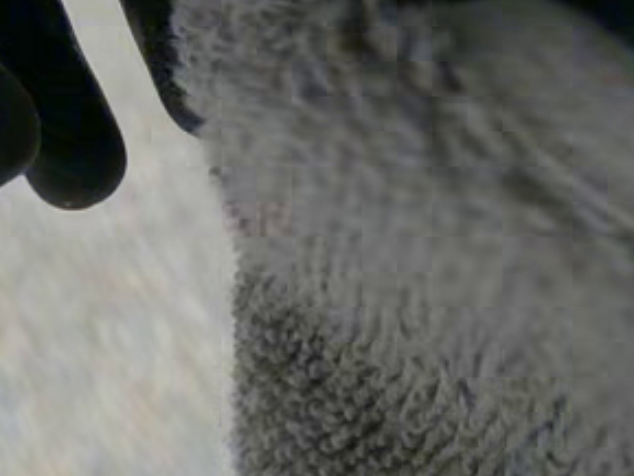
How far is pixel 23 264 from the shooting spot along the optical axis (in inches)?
24.04

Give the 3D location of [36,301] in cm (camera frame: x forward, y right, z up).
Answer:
(61.4, -20.5, -4.7)

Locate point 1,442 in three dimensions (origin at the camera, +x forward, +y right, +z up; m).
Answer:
(0.604, -0.228, -0.147)

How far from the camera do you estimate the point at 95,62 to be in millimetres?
633

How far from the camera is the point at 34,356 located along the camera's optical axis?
0.613m

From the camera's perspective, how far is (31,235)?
613 millimetres

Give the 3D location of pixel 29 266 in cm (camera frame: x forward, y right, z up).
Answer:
(61.2, -21.0, -2.1)

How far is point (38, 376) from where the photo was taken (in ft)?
2.013

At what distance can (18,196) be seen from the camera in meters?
0.611

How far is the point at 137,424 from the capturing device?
0.638m

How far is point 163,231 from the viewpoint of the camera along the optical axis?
0.647 m

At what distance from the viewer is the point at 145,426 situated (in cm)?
64.1
